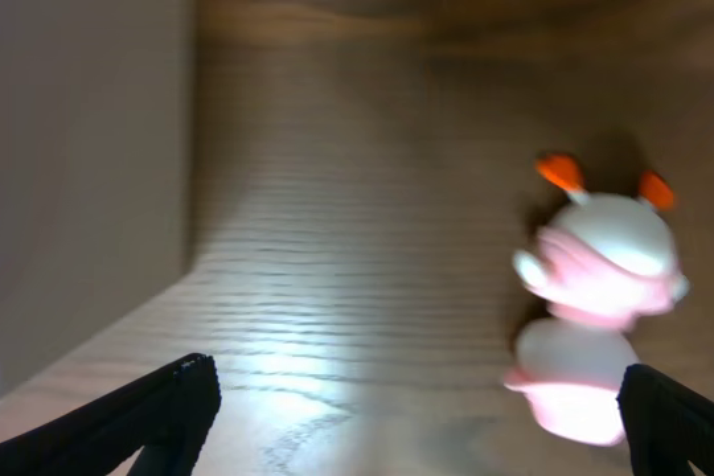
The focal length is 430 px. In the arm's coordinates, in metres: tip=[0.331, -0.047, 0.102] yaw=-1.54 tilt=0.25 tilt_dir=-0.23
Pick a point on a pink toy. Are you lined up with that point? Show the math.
Pink toy: pixel (602, 270)
Spot straight below the gripper: (400, 264)
Gap right in the image: about 0.077 m
Gap up in the image: about 0.009 m
Image right, in the arm's axes = (cos(yaw), sin(yaw)) = (cos(-1.54), sin(-1.54)) = (0.031, -1.000)
Image up, in the arm's axes = (-sin(yaw), cos(yaw)) = (1.000, 0.031)
Move = gap right * image right + gap up * image up = 0.077 * (0.031, -1.000) + 0.009 * (1.000, 0.031) = (0.011, -0.077) m
Goal = tip + move = (0.331, -0.047) + (0.011, -0.077) = (0.342, -0.124) m
Length of the move = sqrt(0.011^2 + (-0.077)^2) = 0.078 m
Lined up (within 0.02 m)? 0.078 >= 0.02, so no
